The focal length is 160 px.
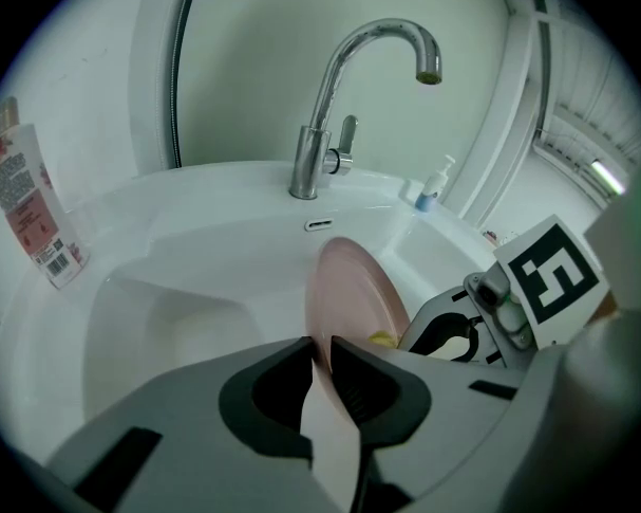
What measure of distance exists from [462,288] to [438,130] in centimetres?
84.7

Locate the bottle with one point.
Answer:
[26, 207]

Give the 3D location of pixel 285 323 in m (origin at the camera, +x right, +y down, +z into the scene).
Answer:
(-0.055, 0.105, 0.238)

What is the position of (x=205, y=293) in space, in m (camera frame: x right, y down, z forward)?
(-0.162, 0.052, 0.194)

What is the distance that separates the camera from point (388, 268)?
376 mm

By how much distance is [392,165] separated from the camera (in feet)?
1.849

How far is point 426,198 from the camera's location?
385 millimetres

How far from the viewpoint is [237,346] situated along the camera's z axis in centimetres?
19.1

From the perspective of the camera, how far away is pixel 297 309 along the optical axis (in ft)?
0.849

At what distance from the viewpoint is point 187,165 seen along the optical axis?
27.2 cm

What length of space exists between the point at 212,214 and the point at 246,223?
1.83 inches

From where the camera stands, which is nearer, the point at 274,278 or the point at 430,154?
the point at 274,278

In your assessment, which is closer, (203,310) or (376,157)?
(203,310)

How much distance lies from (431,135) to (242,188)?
822 millimetres

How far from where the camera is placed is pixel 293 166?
255mm

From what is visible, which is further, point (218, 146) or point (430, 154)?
point (430, 154)

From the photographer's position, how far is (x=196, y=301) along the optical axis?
19.0cm

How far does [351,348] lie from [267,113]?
1.483ft
